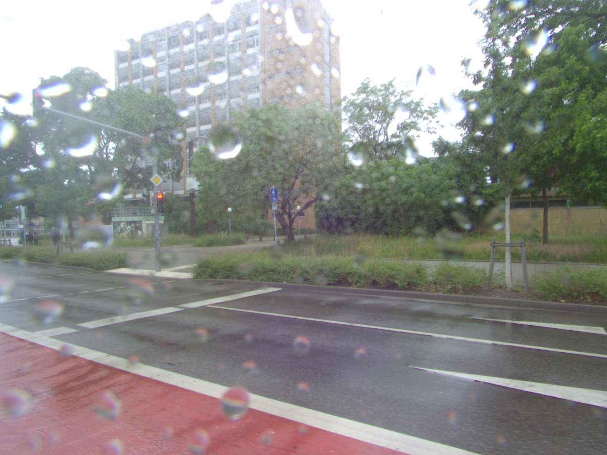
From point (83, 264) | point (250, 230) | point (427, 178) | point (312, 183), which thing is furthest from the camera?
point (250, 230)

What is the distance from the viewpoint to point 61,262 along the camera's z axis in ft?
66.3

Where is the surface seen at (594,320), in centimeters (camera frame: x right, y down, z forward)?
(524, 160, 667)

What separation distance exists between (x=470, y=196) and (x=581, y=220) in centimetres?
670

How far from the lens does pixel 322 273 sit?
10.6 m

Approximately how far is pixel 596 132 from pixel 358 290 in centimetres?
797

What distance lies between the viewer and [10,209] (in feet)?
95.2

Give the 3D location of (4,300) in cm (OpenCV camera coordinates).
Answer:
(-715, 168, 927)

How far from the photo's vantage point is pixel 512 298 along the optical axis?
800 cm

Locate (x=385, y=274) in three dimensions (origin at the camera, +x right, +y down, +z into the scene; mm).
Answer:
(2144, 1179, 9844)

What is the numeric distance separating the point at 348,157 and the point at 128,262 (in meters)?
11.9

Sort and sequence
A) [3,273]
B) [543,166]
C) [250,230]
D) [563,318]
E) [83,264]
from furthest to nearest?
1. [250,230]
2. [83,264]
3. [3,273]
4. [543,166]
5. [563,318]

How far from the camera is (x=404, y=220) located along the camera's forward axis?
22.8m

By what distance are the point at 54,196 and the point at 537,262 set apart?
2244 cm

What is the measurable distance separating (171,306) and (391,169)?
16.7m

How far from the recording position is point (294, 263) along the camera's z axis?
11.4 m

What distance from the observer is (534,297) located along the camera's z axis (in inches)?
310

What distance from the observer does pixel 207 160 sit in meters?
19.1

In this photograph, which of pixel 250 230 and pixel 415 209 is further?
pixel 250 230

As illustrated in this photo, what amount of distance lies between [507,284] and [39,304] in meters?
10.6

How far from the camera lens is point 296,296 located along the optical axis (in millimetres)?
9200

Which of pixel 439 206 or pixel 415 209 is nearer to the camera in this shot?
pixel 439 206

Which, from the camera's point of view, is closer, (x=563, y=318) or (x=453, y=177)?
(x=563, y=318)
